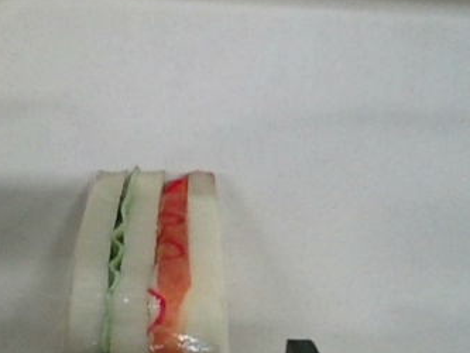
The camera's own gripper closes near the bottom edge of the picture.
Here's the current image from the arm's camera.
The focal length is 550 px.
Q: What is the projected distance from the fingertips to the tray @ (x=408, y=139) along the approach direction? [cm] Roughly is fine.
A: The tray @ (x=408, y=139) is 7 centimetres ahead.
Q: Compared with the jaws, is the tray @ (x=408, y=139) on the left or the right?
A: Right.
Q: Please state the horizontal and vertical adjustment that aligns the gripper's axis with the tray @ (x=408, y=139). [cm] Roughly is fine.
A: Shift 11 centimetres right and 5 centimetres up.
